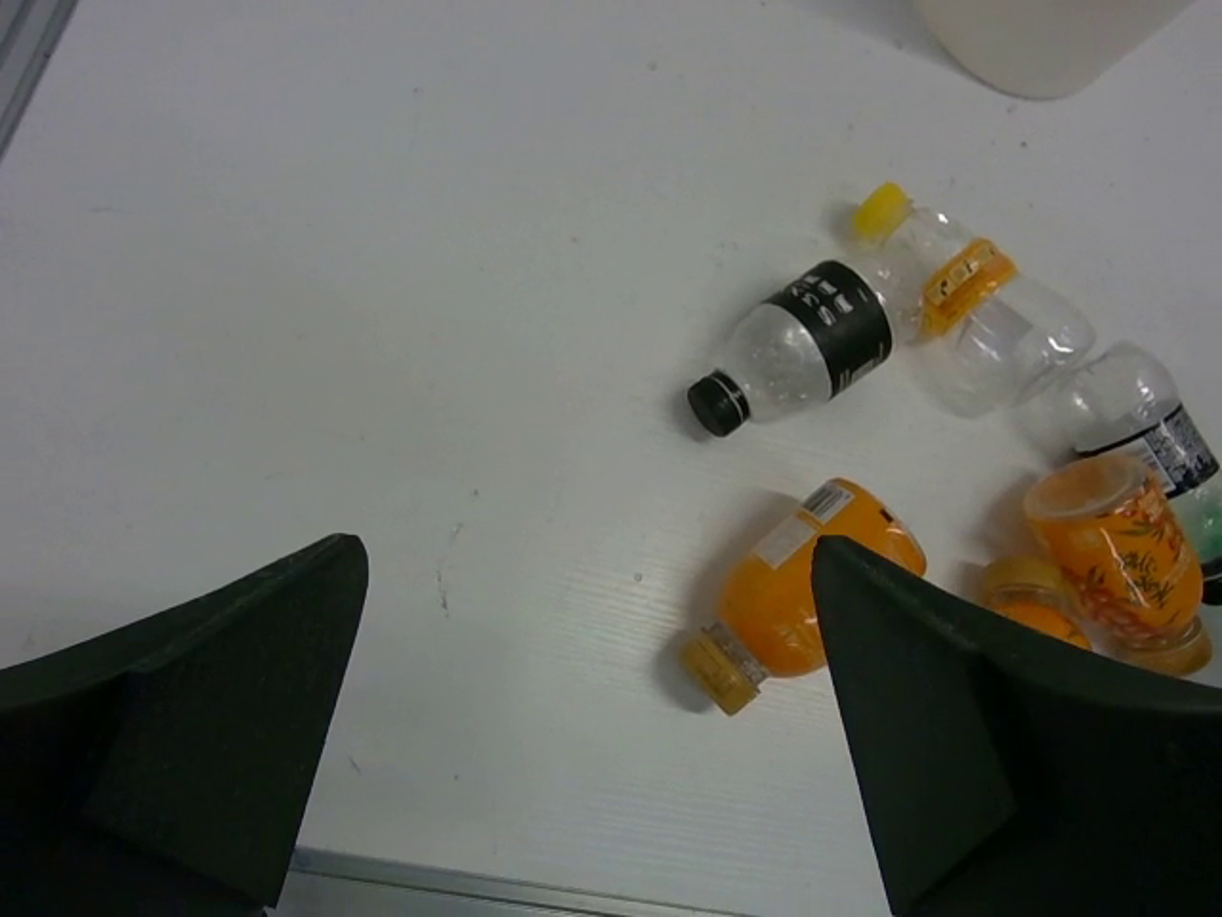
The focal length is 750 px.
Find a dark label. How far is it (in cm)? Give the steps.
Position in the image: (837, 306)
Opposite edges: (806, 276), (872, 370)
Size in the image = sqrt((872 - 806)**2 + (370 - 276)**2) = 115 px
Real size ~ 5.8 cm
Depth = focal length * real size / size in the image = 750 * 5.8 / 115 = 37.8 cm
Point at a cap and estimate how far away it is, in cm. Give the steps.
Position in the image: (718, 402)
Opposite edges: (701, 381), (738, 427)
Size in the image = sqrt((738 - 701)**2 + (427 - 381)**2) = 59 px
Real size ~ 3.0 cm
Depth = focal length * real size / size in the image = 750 * 3.0 / 59 = 38.1 cm
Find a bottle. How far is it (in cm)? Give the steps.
Position in the image: (1003, 335)
Opposite edges: (860, 206), (1040, 386)
Size in the image = sqrt((1040 - 860)**2 + (386 - 206)**2) = 255 px
Real size ~ 14.4 cm
Depth = focal length * real size / size in the image = 750 * 14.4 / 255 = 42.4 cm
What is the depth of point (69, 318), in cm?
34.7
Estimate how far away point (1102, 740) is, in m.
0.060
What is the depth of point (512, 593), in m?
0.358
